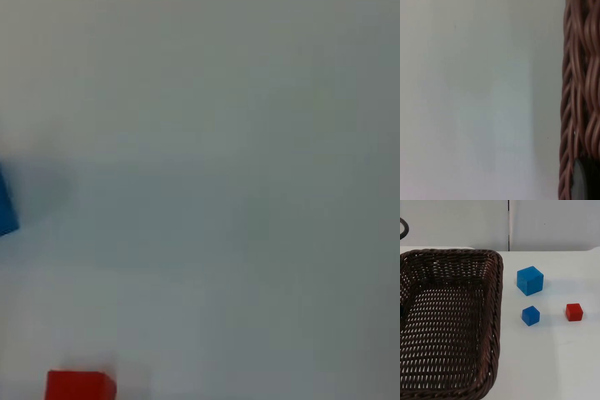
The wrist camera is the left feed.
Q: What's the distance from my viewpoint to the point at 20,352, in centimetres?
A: 45.0
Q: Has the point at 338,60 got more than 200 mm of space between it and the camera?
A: yes
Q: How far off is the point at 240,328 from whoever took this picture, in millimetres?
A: 440
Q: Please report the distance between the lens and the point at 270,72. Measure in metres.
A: 0.512
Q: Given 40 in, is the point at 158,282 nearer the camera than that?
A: yes
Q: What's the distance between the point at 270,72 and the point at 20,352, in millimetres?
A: 222
